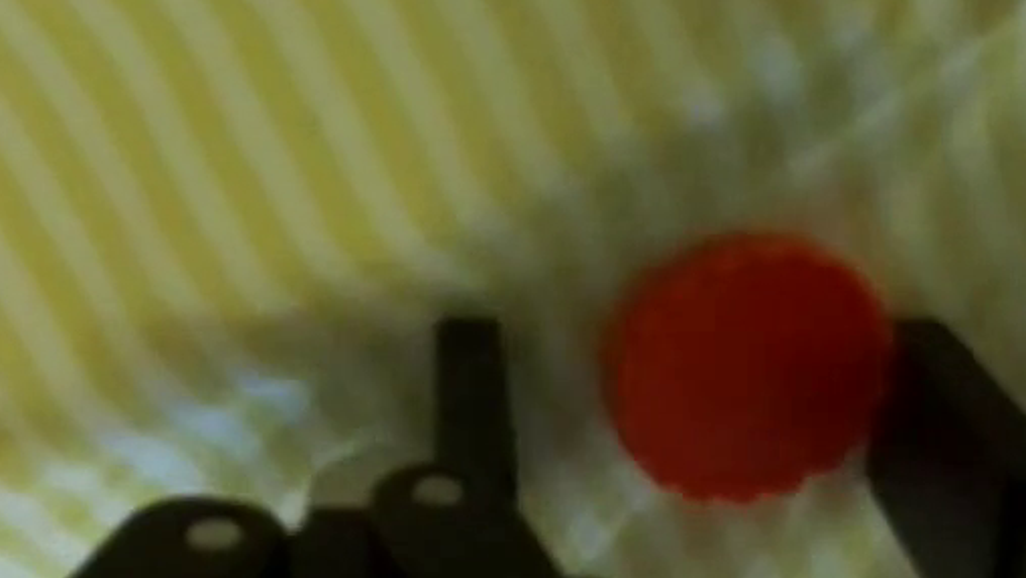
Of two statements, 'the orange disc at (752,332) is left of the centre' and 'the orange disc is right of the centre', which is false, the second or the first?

the first

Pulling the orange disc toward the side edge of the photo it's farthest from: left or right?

left

